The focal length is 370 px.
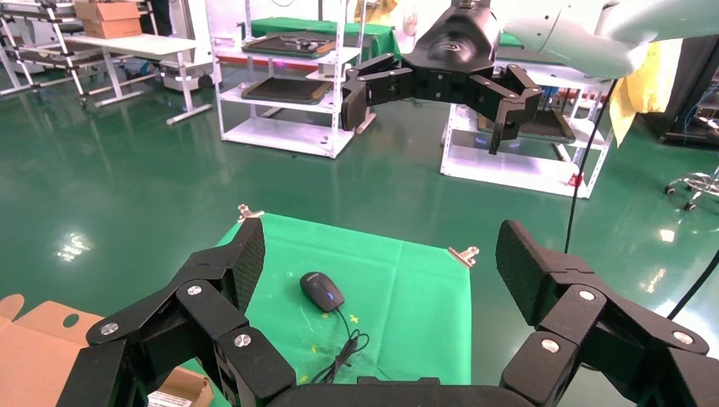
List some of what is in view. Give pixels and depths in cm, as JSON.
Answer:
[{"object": "mouse", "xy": [322, 291], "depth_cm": 74.8}]

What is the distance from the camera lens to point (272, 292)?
78.2cm

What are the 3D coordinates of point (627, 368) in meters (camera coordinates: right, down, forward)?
(0.070, 0.042, 0.096)

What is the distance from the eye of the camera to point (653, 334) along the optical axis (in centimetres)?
9.1

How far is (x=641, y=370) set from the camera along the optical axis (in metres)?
0.094

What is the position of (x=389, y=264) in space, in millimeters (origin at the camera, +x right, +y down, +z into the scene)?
(69, 133, 876)

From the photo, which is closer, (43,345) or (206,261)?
(206,261)

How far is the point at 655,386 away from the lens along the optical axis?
0.089 m

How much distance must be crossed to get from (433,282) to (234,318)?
0.779 meters

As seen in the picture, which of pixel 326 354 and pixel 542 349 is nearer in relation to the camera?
pixel 542 349

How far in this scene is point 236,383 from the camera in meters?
0.082

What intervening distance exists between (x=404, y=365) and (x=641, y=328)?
61.8 centimetres

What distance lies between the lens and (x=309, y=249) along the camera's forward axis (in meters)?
0.903

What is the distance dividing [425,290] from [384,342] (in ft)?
0.551

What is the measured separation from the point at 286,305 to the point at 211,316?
2.271ft

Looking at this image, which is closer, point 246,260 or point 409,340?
point 246,260

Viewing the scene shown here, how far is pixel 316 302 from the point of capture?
2.454 ft

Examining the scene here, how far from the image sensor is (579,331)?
9.0cm
